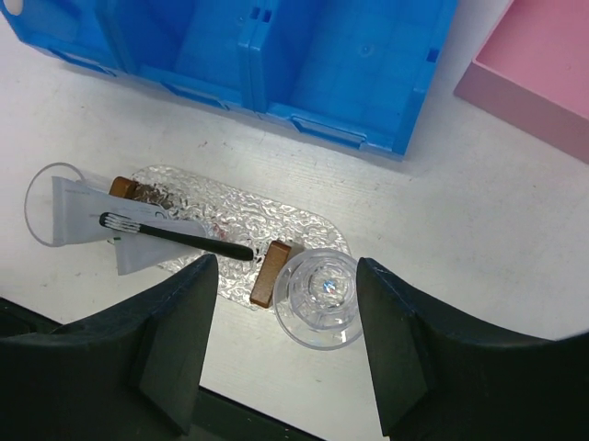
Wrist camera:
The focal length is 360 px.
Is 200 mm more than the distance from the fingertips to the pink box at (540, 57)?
no
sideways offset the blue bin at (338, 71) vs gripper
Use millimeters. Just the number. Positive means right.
53
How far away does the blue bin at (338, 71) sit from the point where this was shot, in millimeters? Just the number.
398
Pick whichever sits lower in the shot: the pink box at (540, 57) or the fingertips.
the fingertips
